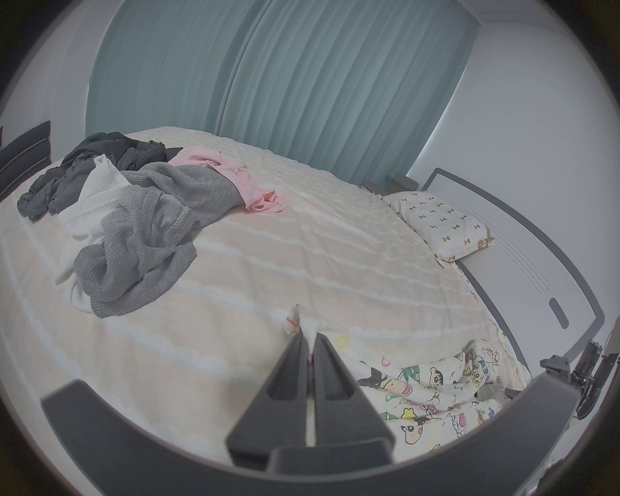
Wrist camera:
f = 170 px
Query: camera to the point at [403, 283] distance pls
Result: The point at [403, 283] has a depth from the camera of 371 mm.
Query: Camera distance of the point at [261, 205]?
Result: The camera sees the point at [261, 205] at a depth of 364 mm.
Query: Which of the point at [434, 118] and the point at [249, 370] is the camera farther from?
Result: Comparing the point at [434, 118] with the point at [249, 370], the object at greater depth is the point at [434, 118].
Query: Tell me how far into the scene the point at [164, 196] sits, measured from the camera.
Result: The camera is separated from the point at [164, 196] by 177 mm.
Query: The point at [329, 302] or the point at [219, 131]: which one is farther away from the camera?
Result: For the point at [329, 302] versus the point at [219, 131], the deeper object is the point at [219, 131].
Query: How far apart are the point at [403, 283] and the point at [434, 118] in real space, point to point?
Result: Straight-line distance, the point at [403, 283] to the point at [434, 118]: 1681 mm.
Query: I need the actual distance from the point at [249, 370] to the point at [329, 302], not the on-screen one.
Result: As the crow flies, the point at [249, 370] to the point at [329, 302] is 144 mm.
